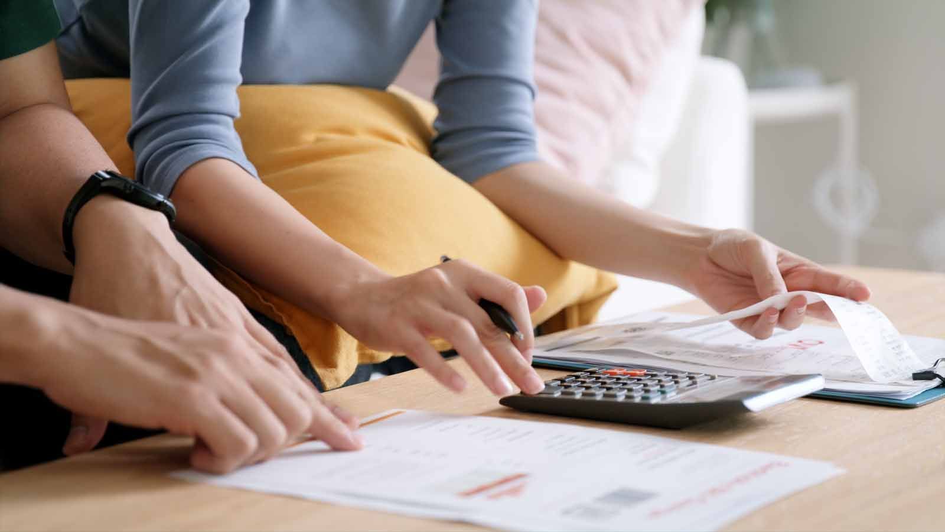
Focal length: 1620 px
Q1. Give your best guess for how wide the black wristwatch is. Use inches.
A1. 2.1

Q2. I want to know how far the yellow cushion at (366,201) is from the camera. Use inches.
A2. 41.1

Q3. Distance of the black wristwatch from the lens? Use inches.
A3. 34.4

